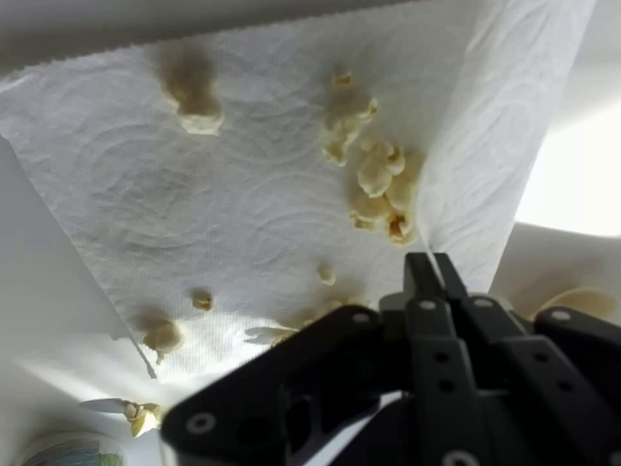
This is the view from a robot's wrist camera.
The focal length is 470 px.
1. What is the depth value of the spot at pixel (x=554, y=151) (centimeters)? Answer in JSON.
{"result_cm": 19.7}
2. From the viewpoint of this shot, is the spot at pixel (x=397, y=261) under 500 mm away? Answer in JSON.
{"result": true}
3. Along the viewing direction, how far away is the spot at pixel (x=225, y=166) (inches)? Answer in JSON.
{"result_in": 7.5}
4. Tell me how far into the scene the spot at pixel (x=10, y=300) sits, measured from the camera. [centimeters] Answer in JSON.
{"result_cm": 22.6}
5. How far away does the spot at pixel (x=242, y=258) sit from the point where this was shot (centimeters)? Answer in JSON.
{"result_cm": 22.1}
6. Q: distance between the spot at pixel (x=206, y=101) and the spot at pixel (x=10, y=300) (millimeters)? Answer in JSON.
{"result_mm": 138}
